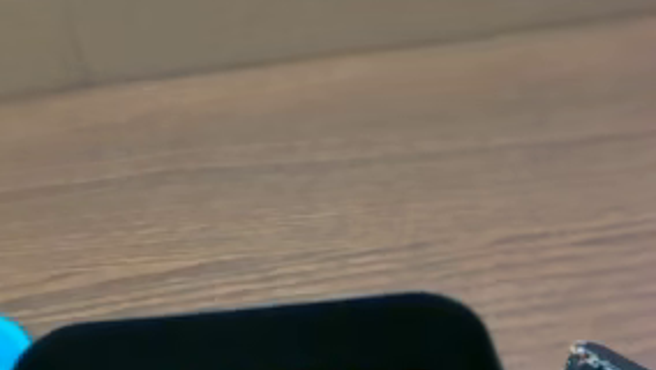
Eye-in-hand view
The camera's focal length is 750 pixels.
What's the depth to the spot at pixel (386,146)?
about 49.9 centimeters
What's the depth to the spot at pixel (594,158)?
about 46.8 centimeters
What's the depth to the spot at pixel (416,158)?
about 48.6 centimeters
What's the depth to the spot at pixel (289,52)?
about 62.3 centimeters
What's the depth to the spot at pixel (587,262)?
about 39.3 centimeters
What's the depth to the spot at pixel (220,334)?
about 31.8 centimeters
